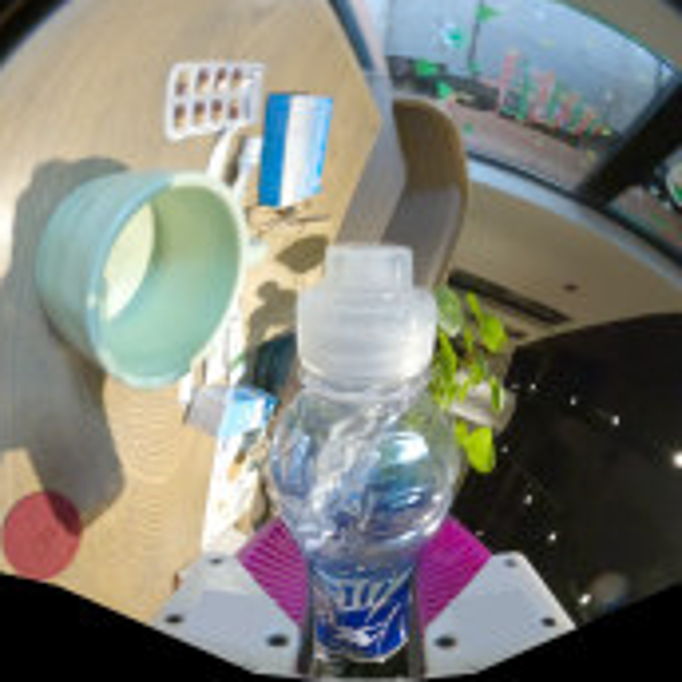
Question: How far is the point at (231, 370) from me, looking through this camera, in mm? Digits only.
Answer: 345

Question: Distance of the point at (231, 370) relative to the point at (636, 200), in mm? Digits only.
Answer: 1749

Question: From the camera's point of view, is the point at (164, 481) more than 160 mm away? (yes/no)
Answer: Yes

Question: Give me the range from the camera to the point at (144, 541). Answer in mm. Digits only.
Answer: 271

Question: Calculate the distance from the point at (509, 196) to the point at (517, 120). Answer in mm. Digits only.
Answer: 497

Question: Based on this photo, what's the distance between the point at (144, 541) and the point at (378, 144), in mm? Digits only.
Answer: 1079

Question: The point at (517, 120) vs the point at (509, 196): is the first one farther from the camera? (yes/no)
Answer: No

